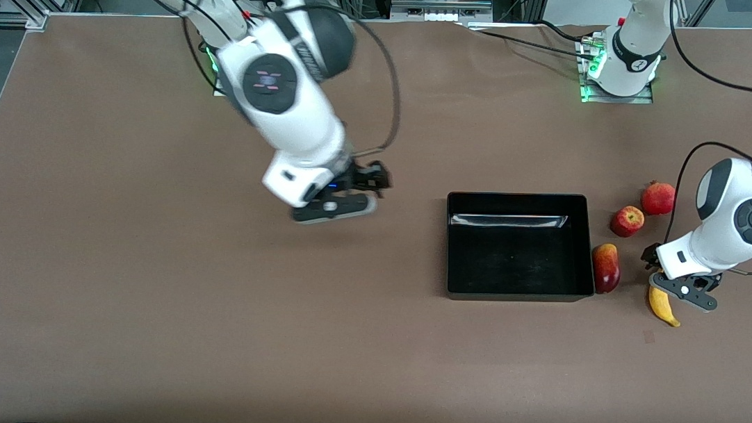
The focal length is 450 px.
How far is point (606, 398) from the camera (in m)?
1.002
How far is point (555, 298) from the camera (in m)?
1.076
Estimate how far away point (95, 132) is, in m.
1.222
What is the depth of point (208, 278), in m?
1.089
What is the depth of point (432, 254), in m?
1.111
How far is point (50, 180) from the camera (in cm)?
117.3
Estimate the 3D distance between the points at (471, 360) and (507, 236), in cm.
31.4
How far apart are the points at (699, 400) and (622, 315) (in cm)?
23.8
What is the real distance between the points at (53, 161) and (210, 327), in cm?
64.9
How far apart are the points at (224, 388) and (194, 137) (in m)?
0.667
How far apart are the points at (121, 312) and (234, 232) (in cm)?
31.1
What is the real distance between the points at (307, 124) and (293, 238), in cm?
64.4
